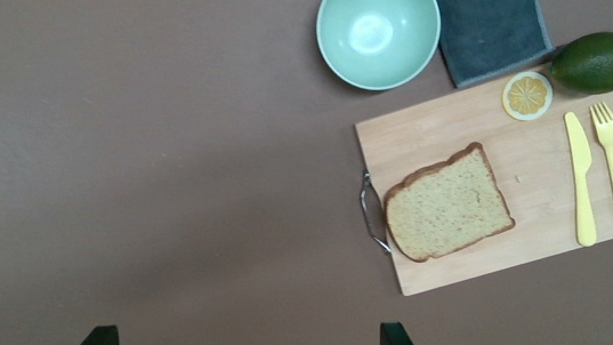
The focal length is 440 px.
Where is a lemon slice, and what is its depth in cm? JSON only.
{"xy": [526, 96], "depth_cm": 52.5}
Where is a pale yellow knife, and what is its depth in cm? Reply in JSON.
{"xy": [578, 139], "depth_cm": 53.5}
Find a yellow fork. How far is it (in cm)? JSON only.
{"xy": [605, 121], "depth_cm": 52.6}
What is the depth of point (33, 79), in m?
0.546
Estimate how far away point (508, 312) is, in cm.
58.7
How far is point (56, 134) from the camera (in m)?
0.558
